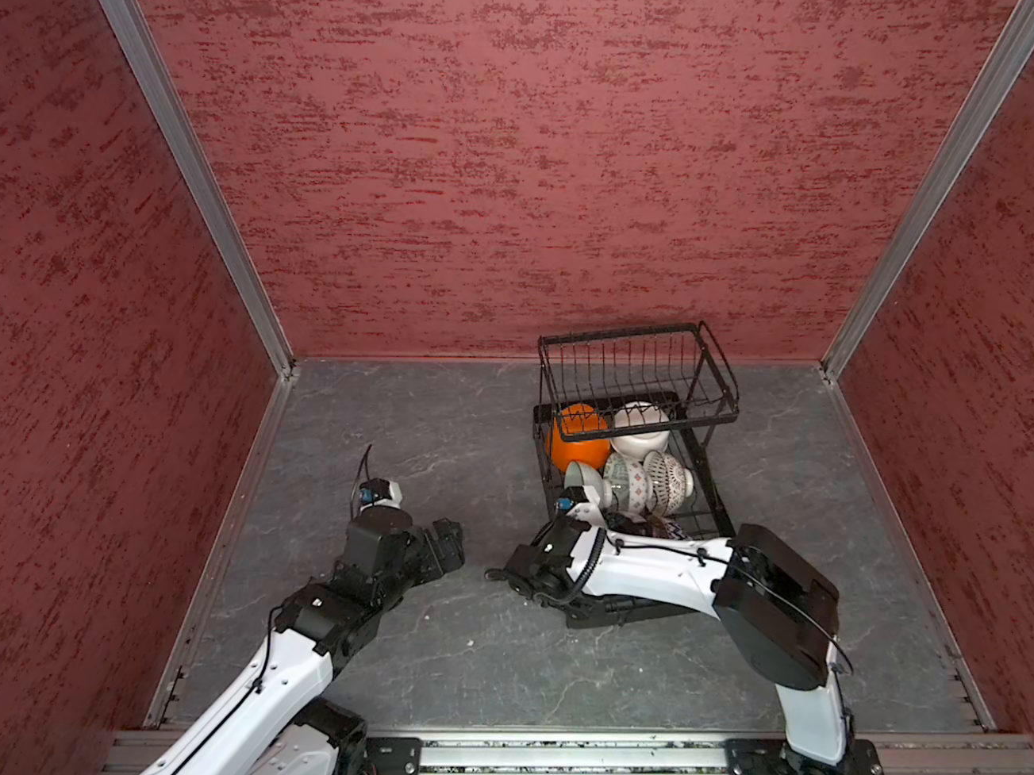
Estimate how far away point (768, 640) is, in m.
0.494
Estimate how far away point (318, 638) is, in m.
0.544
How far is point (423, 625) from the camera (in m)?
0.877
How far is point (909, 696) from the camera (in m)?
0.826
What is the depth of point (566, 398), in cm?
112.6
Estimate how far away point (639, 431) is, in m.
0.812
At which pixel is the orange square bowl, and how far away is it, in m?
(596, 454), 1.006 m
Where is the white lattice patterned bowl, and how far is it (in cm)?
(668, 484), 92.0 cm
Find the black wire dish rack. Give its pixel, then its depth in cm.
(596, 388), 92.9 cm
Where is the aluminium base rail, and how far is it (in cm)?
(456, 769), 76.4 cm
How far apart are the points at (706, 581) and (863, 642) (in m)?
0.531
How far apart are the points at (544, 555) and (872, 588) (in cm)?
61.1
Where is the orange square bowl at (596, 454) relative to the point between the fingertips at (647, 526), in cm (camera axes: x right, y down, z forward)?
-5.9, -9.6, 15.0
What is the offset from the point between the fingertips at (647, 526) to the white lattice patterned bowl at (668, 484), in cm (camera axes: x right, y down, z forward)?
4.7, -5.5, 6.5
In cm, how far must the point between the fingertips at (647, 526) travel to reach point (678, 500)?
9.9
